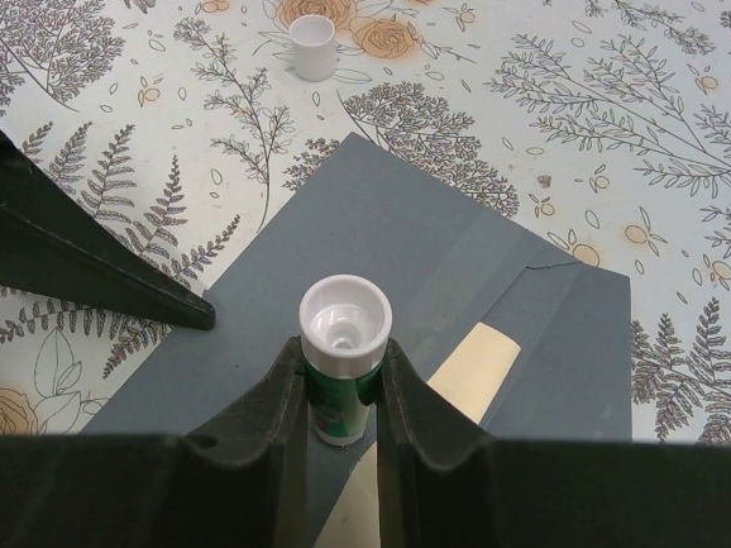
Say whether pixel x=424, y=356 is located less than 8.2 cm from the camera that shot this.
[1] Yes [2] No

2

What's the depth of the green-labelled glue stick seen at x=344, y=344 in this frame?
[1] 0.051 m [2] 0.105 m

2

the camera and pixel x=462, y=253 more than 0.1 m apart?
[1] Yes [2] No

1

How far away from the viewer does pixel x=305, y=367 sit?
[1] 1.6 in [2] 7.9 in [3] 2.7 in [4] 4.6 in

4

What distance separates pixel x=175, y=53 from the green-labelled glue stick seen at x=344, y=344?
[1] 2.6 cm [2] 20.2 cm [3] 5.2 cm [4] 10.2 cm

2

